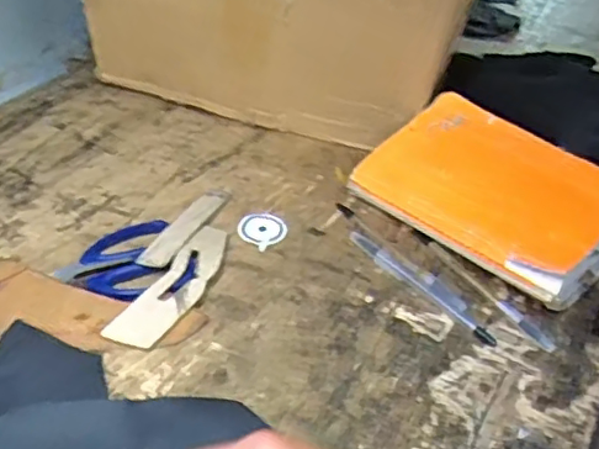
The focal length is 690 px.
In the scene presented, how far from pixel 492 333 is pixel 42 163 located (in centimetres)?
42.4

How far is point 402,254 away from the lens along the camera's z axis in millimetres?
558

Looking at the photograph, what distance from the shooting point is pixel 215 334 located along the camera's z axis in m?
0.49

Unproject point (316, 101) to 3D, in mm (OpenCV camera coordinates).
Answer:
(16, -117, 661)

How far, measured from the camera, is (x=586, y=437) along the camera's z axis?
440 millimetres

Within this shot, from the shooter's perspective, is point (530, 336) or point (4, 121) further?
point (4, 121)

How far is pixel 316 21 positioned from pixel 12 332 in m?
0.36

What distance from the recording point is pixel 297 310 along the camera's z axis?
1.667 ft

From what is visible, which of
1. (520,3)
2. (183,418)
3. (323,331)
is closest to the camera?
(183,418)

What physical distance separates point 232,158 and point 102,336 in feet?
0.79

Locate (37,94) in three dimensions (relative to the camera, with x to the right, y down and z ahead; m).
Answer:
(-0.280, -0.139, 0.732)

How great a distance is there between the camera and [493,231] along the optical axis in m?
0.54

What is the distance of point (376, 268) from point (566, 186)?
169 millimetres

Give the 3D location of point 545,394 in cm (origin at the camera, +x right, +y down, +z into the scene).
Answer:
(16.4, 11.4, 46.2)

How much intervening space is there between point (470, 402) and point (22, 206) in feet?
1.29

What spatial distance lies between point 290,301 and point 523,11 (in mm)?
658

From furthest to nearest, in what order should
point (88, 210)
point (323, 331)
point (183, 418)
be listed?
point (88, 210) → point (323, 331) → point (183, 418)

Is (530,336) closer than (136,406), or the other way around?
(136,406)

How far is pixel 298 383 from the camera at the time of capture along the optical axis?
45.6 centimetres

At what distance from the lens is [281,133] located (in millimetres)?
693

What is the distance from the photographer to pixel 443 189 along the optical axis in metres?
0.57

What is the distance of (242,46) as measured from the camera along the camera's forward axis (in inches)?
24.89

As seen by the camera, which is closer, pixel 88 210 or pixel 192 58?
pixel 88 210
